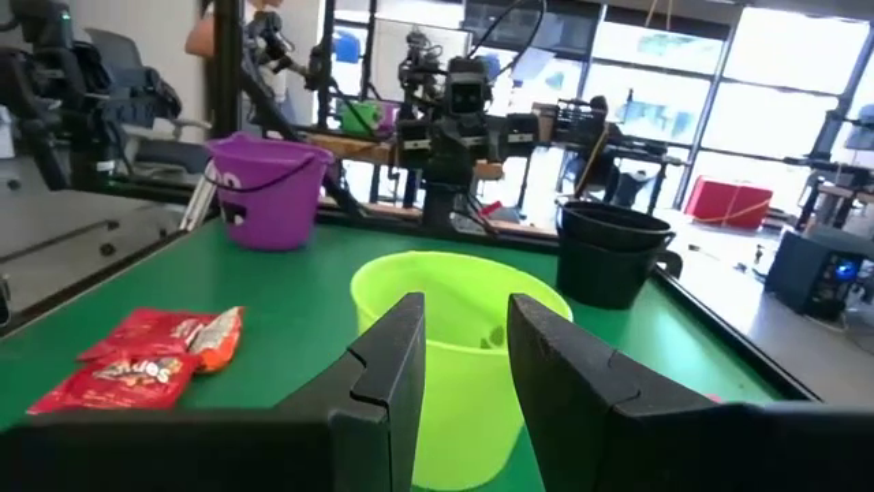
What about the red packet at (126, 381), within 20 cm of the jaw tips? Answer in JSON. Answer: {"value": false}
